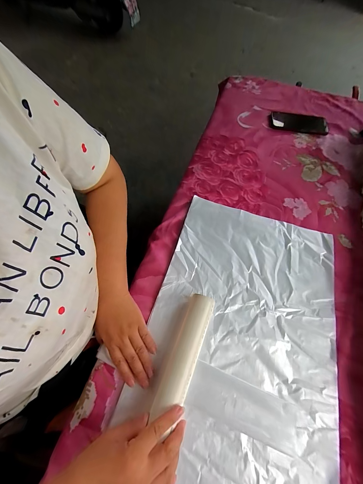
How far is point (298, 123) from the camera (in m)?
0.616
